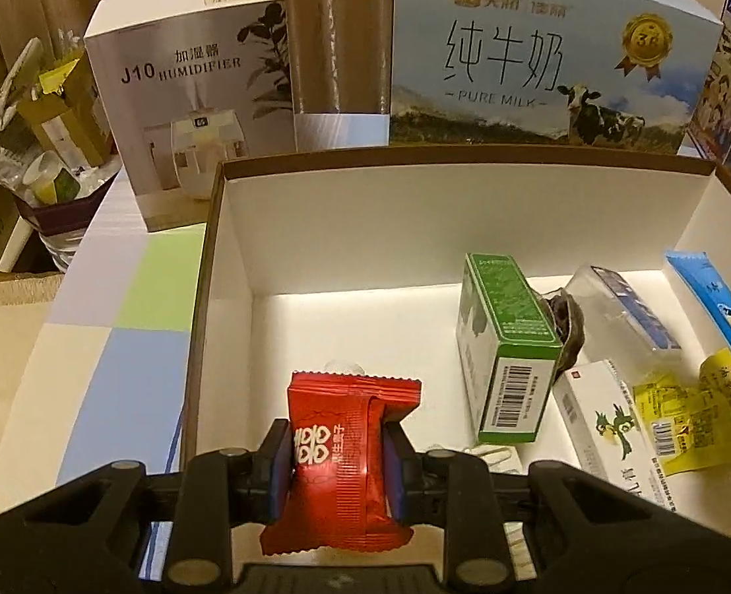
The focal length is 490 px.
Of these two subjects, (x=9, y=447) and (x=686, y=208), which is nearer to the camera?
(x=9, y=447)

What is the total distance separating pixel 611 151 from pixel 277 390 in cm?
25.6

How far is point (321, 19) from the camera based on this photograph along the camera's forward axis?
1.164 metres

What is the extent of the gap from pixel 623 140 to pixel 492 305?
10.06 inches

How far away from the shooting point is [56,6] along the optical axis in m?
1.004

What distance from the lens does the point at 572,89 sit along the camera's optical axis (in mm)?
340

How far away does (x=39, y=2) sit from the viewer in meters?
0.986

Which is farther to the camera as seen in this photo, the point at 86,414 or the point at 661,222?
the point at 661,222

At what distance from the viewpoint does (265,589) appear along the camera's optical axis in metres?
0.055

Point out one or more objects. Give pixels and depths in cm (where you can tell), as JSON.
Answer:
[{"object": "red candy packet", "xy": [343, 462], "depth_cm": 13.5}, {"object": "clear blue-lidded case", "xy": [627, 310]}, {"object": "green carton", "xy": [505, 350], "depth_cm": 20.1}, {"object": "open white box", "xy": [340, 224], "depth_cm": 29.3}, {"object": "humidifier carton", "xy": [198, 86], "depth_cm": 29.4}, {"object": "yellow packet", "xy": [696, 422], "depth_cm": 25.7}]

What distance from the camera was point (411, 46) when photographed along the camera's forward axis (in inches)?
12.71

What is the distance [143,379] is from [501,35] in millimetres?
345

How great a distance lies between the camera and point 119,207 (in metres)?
0.400

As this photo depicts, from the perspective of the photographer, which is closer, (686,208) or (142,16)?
(142,16)

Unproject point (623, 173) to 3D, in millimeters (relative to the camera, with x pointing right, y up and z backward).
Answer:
(167, 80, -281)

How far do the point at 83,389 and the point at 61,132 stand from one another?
2.178 ft

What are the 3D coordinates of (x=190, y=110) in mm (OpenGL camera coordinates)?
(-118, 129, -307)

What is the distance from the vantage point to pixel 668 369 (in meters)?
0.291
